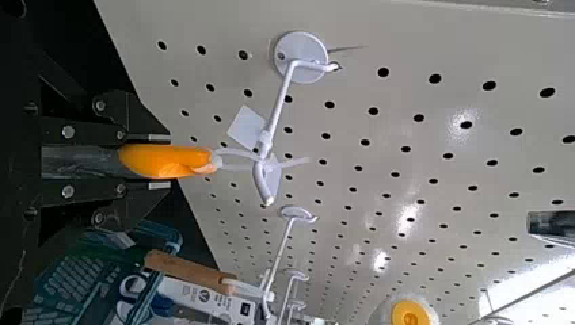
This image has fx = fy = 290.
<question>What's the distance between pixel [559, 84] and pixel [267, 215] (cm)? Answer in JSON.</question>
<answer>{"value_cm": 26.2}</answer>
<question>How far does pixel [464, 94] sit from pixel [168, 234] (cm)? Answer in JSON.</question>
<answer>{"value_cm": 34.1}</answer>
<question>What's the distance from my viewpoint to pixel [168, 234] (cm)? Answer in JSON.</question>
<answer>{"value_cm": 36.1}</answer>
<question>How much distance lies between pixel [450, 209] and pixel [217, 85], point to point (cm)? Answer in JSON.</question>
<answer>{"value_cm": 21.4}</answer>
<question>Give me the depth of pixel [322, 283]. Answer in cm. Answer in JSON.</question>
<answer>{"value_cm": 44.3}</answer>
